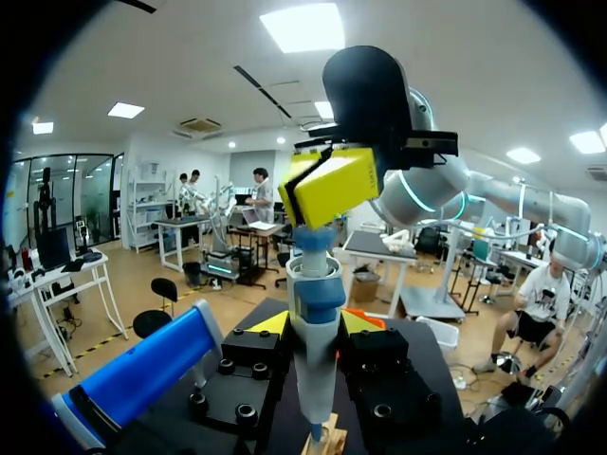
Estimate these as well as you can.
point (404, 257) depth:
1.67 m
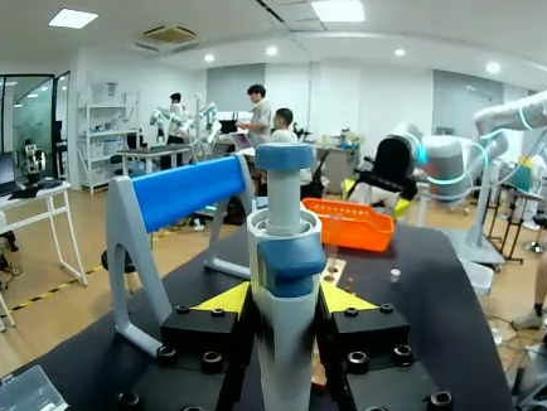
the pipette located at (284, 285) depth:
0.08 m
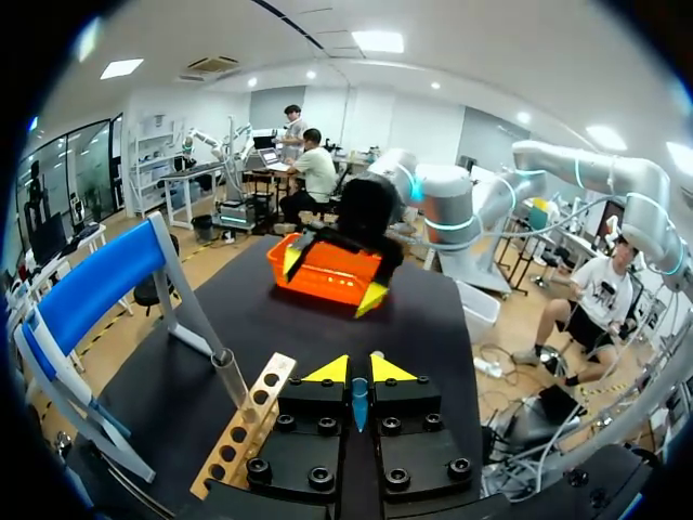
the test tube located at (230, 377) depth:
0.15 m
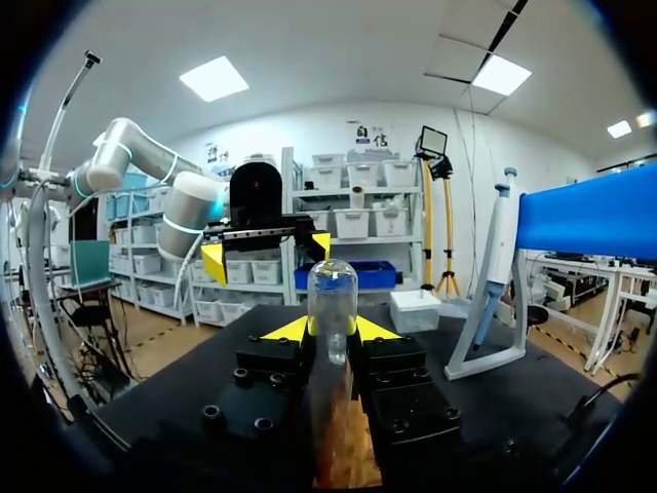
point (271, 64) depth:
1.51 m
